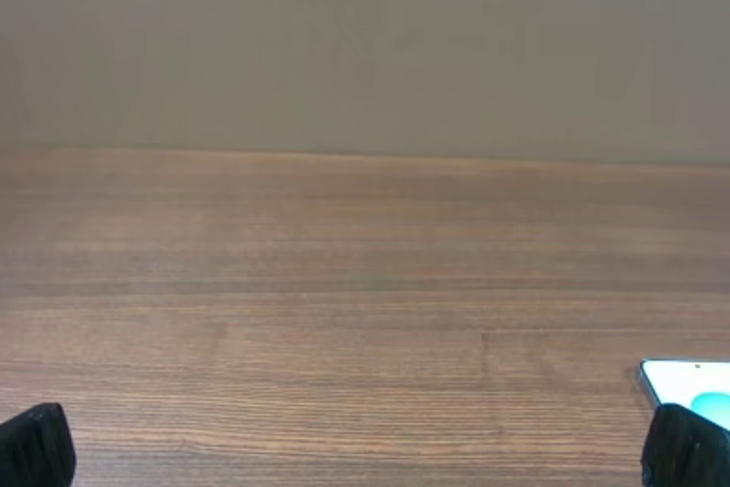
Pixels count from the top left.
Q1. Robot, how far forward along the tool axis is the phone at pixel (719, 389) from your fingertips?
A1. 18.9 centimeters

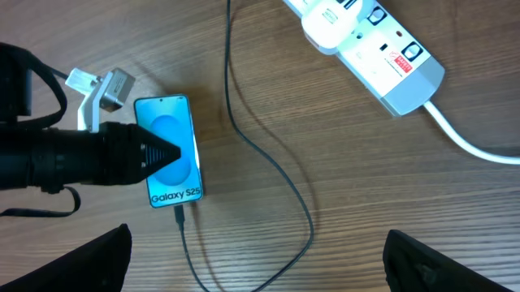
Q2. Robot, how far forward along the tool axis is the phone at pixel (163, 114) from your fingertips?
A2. 25.6 centimeters

